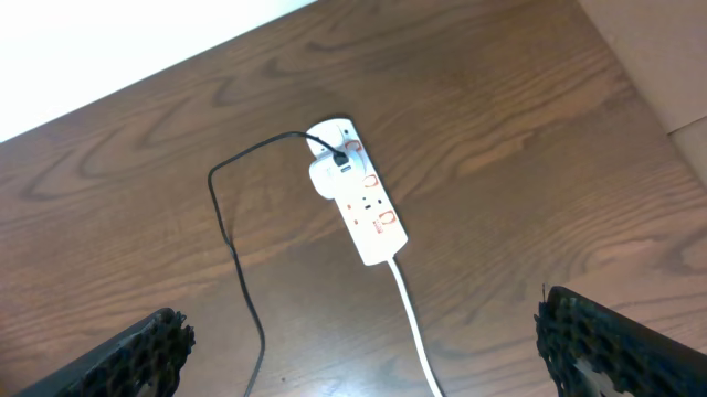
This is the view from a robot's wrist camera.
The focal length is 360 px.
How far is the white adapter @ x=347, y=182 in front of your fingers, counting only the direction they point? 347 millimeters or so.
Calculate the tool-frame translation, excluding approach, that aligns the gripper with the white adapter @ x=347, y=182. Move 6 millimeters to the left and 100 millimeters down.
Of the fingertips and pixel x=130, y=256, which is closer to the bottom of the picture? The fingertips are nearer the bottom of the picture than pixel x=130, y=256.
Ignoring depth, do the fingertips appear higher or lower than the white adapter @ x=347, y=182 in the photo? In the photo, the fingertips appear lower than the white adapter @ x=347, y=182.
